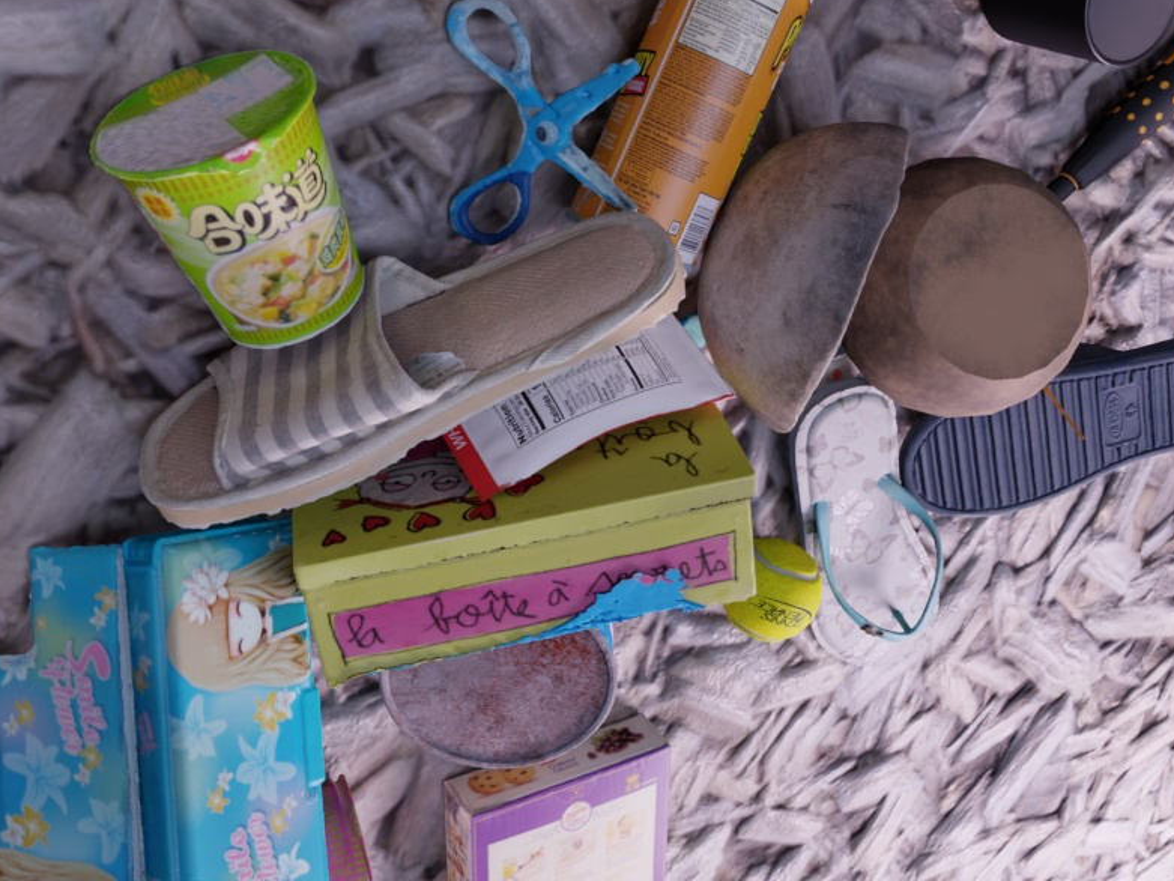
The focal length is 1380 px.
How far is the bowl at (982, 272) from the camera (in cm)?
83.4
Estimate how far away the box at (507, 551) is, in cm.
69.9
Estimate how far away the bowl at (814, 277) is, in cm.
75.4
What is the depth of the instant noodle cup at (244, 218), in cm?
61.8
